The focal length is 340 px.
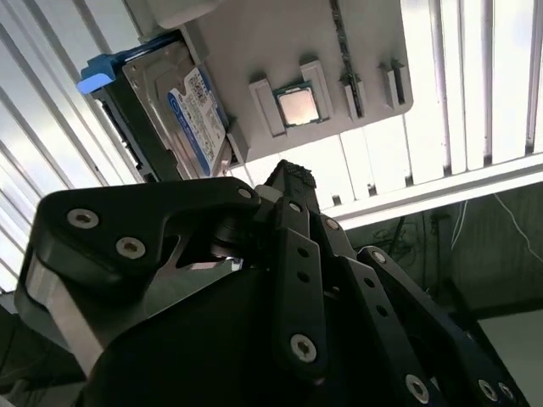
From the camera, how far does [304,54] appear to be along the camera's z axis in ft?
0.950

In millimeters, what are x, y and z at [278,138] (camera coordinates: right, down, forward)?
(9, -61, 327)

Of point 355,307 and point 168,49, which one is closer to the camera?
point 355,307

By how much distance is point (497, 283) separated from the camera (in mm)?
1556

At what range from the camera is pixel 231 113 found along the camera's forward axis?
317 mm

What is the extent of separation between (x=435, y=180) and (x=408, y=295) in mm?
298

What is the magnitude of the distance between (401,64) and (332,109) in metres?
0.070

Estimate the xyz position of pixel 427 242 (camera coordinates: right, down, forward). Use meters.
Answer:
(0.671, 0.171, 1.430)

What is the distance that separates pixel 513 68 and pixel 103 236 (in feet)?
1.195

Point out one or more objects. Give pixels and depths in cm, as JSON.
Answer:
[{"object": "disk", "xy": [169, 111], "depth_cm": 19.4}, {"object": "small square silver chip", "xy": [297, 105], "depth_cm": 30.5}]

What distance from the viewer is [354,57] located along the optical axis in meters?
0.290

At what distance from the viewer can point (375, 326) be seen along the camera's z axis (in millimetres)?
76

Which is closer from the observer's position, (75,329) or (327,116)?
(75,329)

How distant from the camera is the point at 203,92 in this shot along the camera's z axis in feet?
0.873

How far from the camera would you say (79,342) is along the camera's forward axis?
6.5 centimetres

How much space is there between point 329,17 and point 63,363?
7.020 ft

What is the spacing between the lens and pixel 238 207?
104 millimetres

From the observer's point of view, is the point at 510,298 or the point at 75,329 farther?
the point at 510,298
